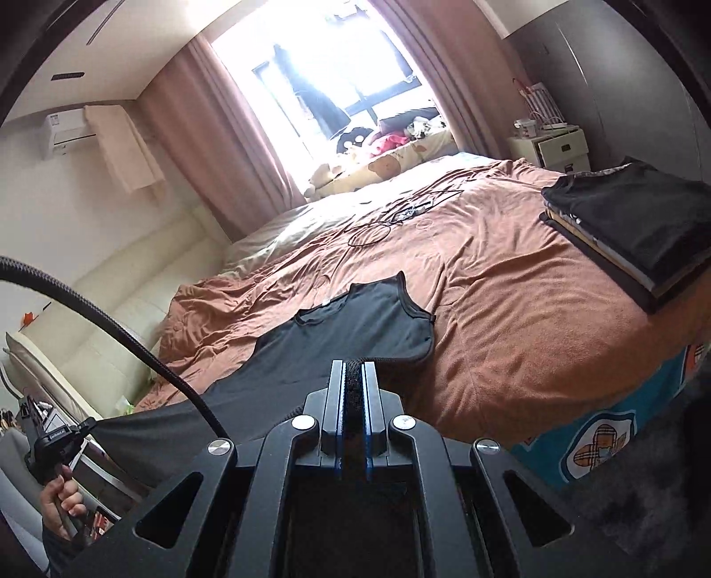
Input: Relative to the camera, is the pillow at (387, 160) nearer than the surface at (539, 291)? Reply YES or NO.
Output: NO
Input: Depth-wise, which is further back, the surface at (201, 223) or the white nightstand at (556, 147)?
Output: surface at (201, 223)
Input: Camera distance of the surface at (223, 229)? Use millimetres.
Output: 1981
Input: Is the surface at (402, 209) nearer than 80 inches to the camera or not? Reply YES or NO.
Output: YES
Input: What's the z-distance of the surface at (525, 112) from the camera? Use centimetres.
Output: 121.9
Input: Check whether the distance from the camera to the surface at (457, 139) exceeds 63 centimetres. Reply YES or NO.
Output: YES
